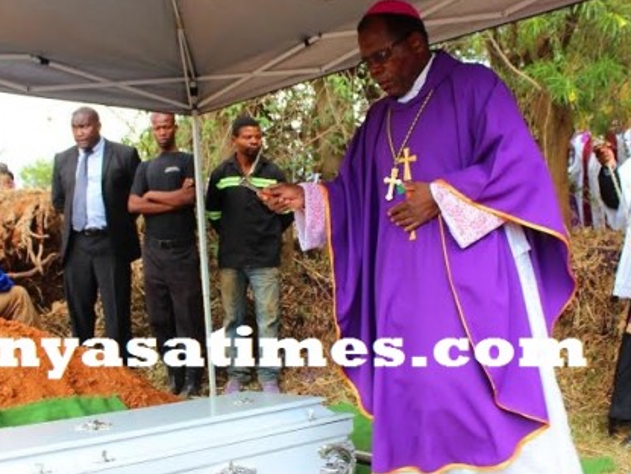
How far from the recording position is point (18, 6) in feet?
11.9

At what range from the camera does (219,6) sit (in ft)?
12.9

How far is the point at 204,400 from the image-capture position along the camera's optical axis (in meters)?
3.26

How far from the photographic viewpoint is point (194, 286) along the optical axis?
17.5 ft

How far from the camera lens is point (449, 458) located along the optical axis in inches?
104

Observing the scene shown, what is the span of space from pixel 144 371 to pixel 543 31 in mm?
4041

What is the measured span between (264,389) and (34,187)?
4206mm

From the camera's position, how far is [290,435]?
2962 millimetres

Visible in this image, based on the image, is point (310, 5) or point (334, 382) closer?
point (310, 5)

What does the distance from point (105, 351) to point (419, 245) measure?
225cm

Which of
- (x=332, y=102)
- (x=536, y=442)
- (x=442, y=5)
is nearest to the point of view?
(x=536, y=442)

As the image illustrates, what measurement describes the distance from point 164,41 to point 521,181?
2381 mm

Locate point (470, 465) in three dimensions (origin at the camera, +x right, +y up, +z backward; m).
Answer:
(0.54, -0.80, -2.61)

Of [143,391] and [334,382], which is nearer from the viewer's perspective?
[143,391]

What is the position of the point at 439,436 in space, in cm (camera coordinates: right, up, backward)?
(44, -71, -265)

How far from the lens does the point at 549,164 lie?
20.4 feet

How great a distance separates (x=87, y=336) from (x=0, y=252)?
92.8 inches

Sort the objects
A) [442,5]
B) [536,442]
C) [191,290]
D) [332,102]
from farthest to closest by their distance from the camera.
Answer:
[332,102] > [191,290] > [442,5] > [536,442]

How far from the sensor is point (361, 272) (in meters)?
3.12

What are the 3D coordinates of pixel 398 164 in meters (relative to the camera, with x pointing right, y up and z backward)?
(0.32, 0.28, -2.96)

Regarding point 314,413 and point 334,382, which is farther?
point 334,382

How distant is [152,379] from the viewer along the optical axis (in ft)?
19.3

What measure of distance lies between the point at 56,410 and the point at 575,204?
5.87 m
